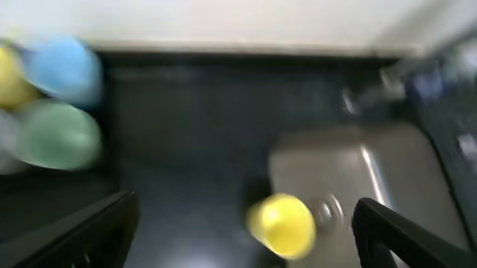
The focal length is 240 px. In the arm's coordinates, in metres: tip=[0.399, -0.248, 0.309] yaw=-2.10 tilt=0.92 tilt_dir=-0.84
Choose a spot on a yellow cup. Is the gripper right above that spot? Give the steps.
Yellow cup: pixel (282, 223)
Where the gripper would land: (172, 228)
Error right in the picture ≈ 0.137 m
Error up in the picture ≈ 0.011 m
Picture right, in the arm's axes = (cos(yaw), sin(yaw)) = (cos(-2.10), sin(-2.10)) = (-0.505, -0.863)
Picture up, in the arm's axes = (-sin(yaw), cos(yaw)) = (0.863, -0.505)
Move = error right * picture right + error up * picture up = 0.137 * (-0.505, -0.863) + 0.011 * (0.863, -0.505) = (-0.060, -0.124) m
Goal = tip + move = (0.399, -0.248) + (-0.060, -0.124) = (0.339, -0.372) m
Distance to move = sqrt((-0.060)^2 + (-0.124)^2) = 0.138 m
Lined up (within 0.02 m)? 0.138 >= 0.02, so no
